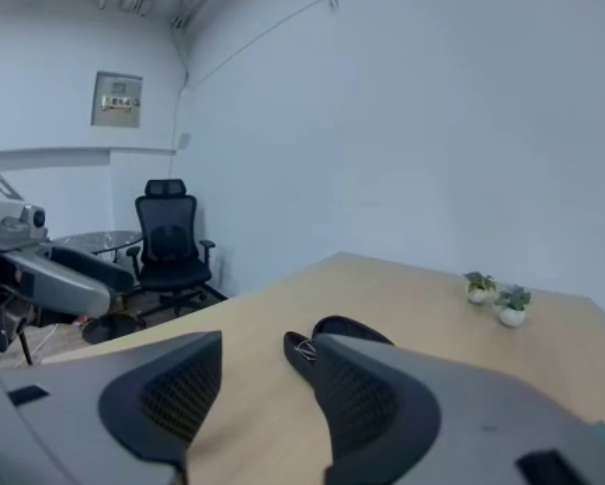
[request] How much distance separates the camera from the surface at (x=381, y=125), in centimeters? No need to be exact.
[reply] ~81 cm.
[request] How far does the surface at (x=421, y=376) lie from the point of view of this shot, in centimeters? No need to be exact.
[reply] ~7 cm.
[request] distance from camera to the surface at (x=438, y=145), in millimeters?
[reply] ~706 mm.
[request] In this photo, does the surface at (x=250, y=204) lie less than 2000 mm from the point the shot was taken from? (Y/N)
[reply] Y.
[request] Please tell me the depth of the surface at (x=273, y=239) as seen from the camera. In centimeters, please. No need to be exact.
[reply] ~131 cm.
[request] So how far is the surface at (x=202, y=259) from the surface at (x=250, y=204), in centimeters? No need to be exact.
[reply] ~92 cm.
